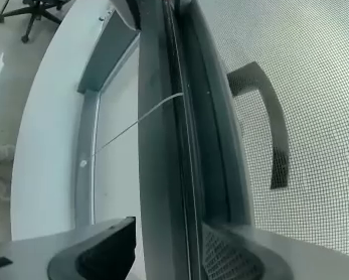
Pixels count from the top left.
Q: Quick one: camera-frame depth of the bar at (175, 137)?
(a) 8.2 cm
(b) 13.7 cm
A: b
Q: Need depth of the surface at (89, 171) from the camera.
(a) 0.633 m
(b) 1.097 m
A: a
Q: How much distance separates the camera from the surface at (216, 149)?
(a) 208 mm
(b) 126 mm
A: b
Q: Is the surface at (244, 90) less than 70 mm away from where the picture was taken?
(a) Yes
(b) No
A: b
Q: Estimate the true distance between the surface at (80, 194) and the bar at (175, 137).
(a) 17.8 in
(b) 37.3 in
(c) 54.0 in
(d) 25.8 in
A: d
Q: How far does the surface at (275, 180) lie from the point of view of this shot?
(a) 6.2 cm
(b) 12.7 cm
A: b
